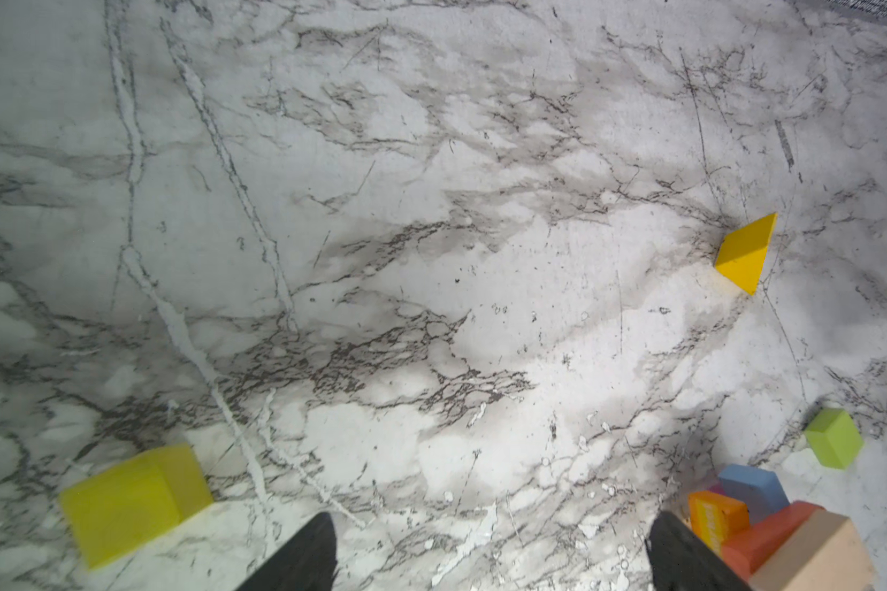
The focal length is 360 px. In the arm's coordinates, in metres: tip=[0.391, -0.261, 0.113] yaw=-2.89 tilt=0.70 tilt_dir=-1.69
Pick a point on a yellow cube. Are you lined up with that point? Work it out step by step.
Yellow cube: pixel (148, 493)
Where the gripper would land if lowered vertically: (429, 467)
Gap right in the picture ≈ -0.111 m
Gap up in the picture ≈ 0.001 m
Picture right, in the arm's axes = (cos(yaw), sin(yaw)) = (cos(-2.89), sin(-2.89)) = (-0.969, -0.249)
Picture up, in the arm's axes = (-sin(yaw), cos(yaw)) = (0.249, -0.969)
Move = gap right * picture right + gap up * picture up = -0.111 * (-0.969, -0.249) + 0.001 * (0.249, -0.969) = (0.108, 0.027) m
Target = tip + move = (0.391, -0.261) + (0.108, 0.027) = (0.499, -0.234) m
Distance to move = sqrt(0.108^2 + 0.027^2) = 0.111 m
Lined up (within 0.02 m)? 0.111 >= 0.02, so no
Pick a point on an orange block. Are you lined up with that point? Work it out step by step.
Orange block: pixel (719, 515)
Where the gripper would land if lowered vertically: (429, 467)
Gap right in the picture ≈ 0.154 m
Gap up in the picture ≈ -0.027 m
Picture right, in the arm's axes = (cos(yaw), sin(yaw)) = (cos(-2.89), sin(-2.89)) = (-0.969, -0.249)
Picture up, in the arm's axes = (-sin(yaw), cos(yaw)) = (0.249, -0.969)
Move = gap right * picture right + gap up * picture up = 0.154 * (-0.969, -0.249) + (-0.027) * (0.249, -0.969) = (-0.156, -0.012) m
Target = tip + move = (0.391, -0.261) + (-0.156, -0.012) = (0.235, -0.273) m
Distance to move = sqrt((-0.156)^2 + (-0.012)^2) = 0.156 m
Lined up (within 0.02 m)? 0.156 >= 0.02, so no
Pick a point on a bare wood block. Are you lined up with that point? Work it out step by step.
Bare wood block: pixel (819, 571)
Where the gripper would land if lowered vertically: (429, 467)
Gap right in the picture ≈ 0.170 m
Gap up in the picture ≈ -0.042 m
Picture right, in the arm's axes = (cos(yaw), sin(yaw)) = (cos(-2.89), sin(-2.89)) = (-0.969, -0.249)
Picture up, in the arm's axes = (-sin(yaw), cos(yaw)) = (0.249, -0.969)
Move = gap right * picture right + gap up * picture up = 0.170 * (-0.969, -0.249) + (-0.042) * (0.249, -0.969) = (-0.175, -0.002) m
Target = tip + move = (0.391, -0.261) + (-0.175, -0.002) = (0.216, -0.263) m
Distance to move = sqrt((-0.175)^2 + (-0.002)^2) = 0.175 m
Lined up (within 0.02 m)? 0.175 >= 0.02, so no
